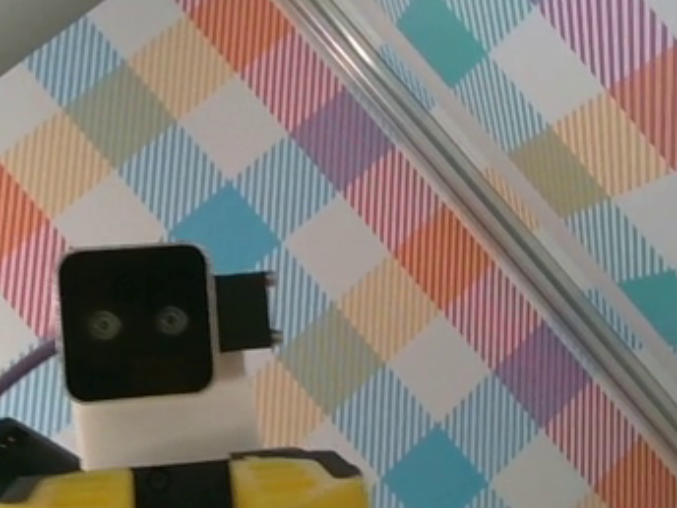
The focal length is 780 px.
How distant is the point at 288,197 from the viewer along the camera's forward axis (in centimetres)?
85.7

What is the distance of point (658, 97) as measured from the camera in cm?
62.2

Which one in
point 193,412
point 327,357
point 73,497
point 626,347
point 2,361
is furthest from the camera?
point 626,347

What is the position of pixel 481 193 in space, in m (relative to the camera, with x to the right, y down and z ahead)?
(0.156, -0.065, 0.884)

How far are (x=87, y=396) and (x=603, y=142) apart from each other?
599mm

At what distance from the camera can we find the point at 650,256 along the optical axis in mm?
757

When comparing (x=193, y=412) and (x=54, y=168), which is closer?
(x=193, y=412)

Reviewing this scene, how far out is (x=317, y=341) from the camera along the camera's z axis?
0.836 metres

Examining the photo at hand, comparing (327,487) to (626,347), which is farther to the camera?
(626,347)

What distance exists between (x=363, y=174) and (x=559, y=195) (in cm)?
21.2

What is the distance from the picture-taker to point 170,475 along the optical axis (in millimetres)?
193

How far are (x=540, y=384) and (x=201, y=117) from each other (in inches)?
18.98

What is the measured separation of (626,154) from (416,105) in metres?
0.263

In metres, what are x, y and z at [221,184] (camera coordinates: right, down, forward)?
(-0.128, -0.075, 0.841)

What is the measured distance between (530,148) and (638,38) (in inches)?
7.79

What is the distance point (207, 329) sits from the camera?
209 mm

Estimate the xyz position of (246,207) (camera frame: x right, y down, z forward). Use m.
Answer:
(-0.101, -0.050, 0.843)

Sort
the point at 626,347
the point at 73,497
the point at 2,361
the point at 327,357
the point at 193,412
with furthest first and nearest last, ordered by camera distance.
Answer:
1. the point at 626,347
2. the point at 327,357
3. the point at 2,361
4. the point at 193,412
5. the point at 73,497

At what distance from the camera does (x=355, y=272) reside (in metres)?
0.860

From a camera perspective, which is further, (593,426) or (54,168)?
(593,426)

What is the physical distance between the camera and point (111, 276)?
203 millimetres

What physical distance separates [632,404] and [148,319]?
81.2 centimetres

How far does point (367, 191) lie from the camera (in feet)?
2.888
